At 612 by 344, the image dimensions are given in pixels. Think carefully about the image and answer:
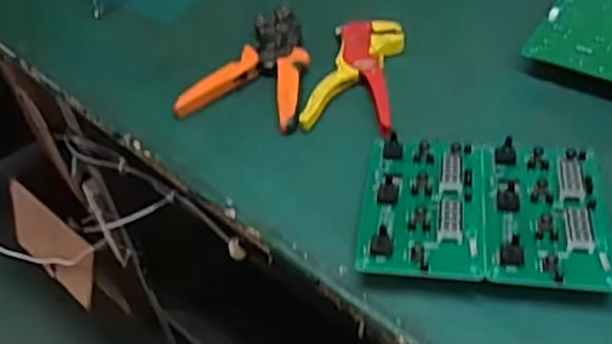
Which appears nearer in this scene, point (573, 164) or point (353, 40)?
point (573, 164)

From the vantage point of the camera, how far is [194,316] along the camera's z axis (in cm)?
108.4

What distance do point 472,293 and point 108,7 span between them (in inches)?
23.11

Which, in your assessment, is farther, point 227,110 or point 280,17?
point 280,17

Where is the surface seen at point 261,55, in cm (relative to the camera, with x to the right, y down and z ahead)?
(-4.8, -12.5, 76.3)

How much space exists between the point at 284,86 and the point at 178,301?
0.496 metres

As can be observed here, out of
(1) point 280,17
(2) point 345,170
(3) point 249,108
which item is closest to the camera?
(2) point 345,170

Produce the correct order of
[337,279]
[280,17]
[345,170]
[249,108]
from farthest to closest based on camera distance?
[280,17], [249,108], [345,170], [337,279]

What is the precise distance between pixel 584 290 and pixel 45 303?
3.904ft

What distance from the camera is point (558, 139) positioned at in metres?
0.648

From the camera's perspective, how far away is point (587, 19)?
2.400 feet

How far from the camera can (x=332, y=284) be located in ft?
1.869

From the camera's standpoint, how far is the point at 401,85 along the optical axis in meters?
0.721

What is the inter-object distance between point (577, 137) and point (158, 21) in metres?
0.501

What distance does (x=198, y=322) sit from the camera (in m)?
1.084

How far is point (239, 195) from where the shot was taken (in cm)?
64.8

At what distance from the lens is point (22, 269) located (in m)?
1.445

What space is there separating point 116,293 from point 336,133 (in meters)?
0.772

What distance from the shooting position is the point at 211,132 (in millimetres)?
707

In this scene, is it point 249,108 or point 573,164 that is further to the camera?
point 249,108

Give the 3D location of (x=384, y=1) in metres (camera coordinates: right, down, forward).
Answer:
(0.096, -0.206, 0.862)

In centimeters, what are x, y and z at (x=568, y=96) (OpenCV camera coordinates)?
(25.8, -7.3, 68.4)

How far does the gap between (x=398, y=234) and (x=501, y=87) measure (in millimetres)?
228
